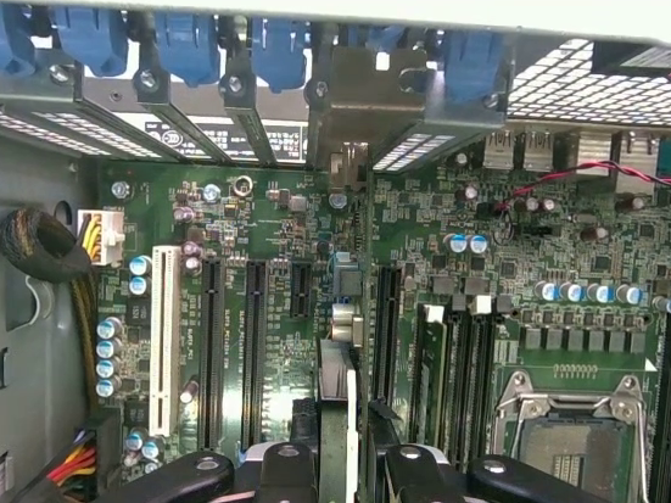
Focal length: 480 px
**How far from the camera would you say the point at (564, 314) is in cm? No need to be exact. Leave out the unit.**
23

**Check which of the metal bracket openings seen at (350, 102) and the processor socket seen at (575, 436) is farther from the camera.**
processor socket

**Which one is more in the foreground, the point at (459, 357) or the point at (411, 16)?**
point at (411, 16)

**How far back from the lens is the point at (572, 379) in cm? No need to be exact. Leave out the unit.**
24

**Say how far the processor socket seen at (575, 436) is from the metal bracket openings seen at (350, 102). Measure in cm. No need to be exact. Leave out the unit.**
21

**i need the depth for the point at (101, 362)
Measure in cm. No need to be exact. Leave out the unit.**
21

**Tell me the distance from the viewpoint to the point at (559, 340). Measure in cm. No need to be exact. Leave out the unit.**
23

